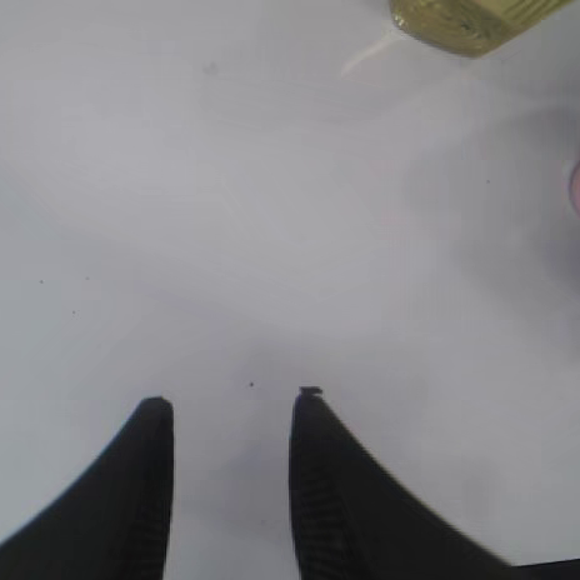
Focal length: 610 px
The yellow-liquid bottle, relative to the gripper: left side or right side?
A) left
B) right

B

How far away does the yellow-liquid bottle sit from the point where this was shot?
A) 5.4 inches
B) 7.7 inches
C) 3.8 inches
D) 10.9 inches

D

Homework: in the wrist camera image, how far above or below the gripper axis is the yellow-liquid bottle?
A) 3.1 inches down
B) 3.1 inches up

B

